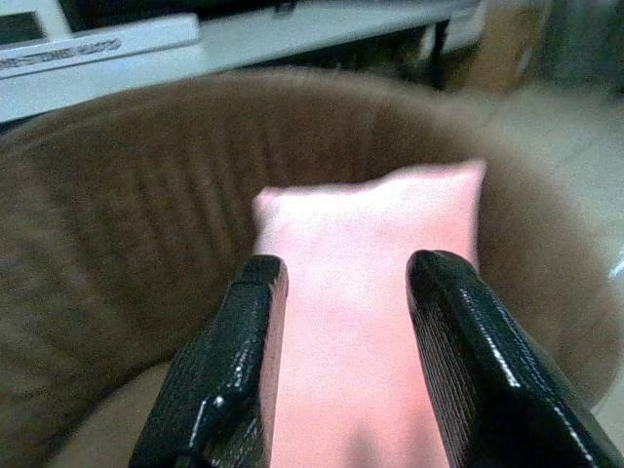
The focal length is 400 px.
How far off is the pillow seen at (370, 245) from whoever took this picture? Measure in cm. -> ~41.1 centimetres
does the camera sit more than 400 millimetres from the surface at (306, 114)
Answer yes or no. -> yes
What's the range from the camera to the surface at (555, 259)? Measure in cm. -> ~40.3 centimetres
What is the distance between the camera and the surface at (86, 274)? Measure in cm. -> ~50.7 centimetres
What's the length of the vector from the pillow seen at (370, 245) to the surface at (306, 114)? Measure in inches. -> ~8.7 inches
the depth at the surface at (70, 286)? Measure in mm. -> ~498 millimetres
